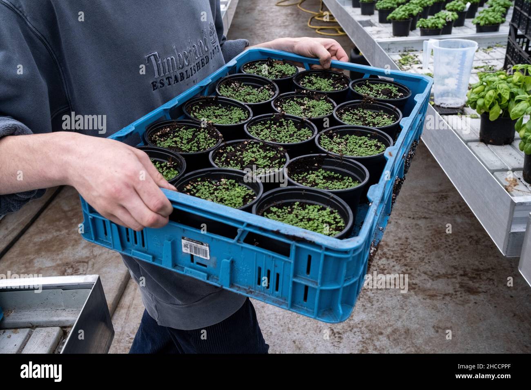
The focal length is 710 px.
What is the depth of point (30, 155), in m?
0.904
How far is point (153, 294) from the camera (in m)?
1.149
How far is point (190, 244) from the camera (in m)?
0.959
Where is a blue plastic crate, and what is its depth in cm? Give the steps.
Pixel: (238, 231)
Edge pixels: (86, 239), (392, 194)
Size in pixels = √((392 - 86)² + (239 - 194)²) = 309 px
Actual size ≈ 40.8 cm
Distance = focal length · actual size / size in pixels = 710 · 40.8 / 309 = 93.7 cm
